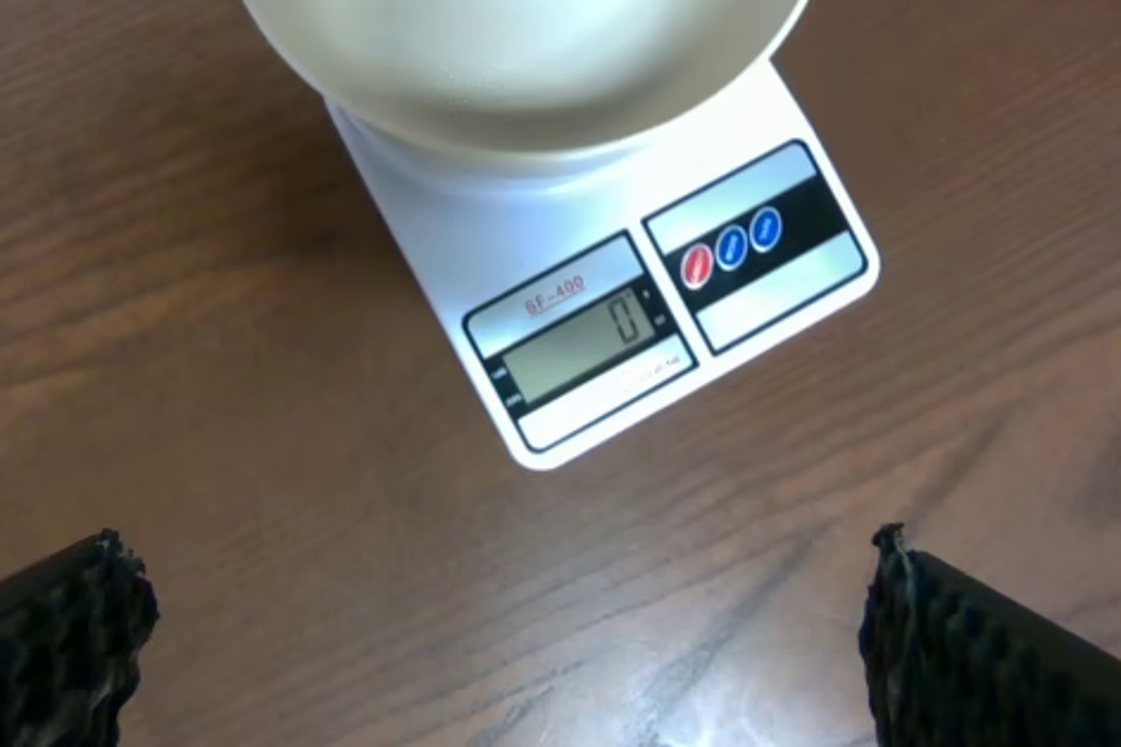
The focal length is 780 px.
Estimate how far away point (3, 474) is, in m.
0.281
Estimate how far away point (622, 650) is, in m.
0.273
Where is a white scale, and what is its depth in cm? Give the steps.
Location: (620, 274)
Edges: (428, 296), (794, 102)
Apparent size = √((794 − 428)² + (296 − 102)²) = 414 px
True size ≈ 15.0 cm
Distance = focal length × true size ÷ apparent size = 780 × 15.0 ÷ 414 = 28.3 cm
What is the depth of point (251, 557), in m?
0.277
